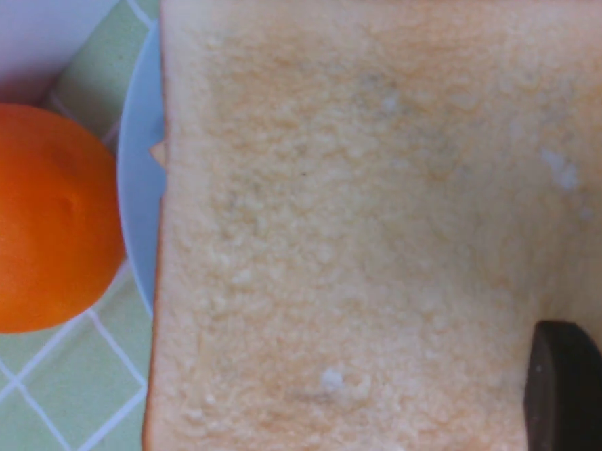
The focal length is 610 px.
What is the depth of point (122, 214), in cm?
20.5
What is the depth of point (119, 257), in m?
0.22
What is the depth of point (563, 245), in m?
0.12
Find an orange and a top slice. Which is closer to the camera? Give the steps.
Orange: at (15, 214), depth ≈ 18.6 cm
Top slice: at (415, 201), depth ≈ 12.0 cm
Comparison: 12.0 < 18.6
Closer: top slice
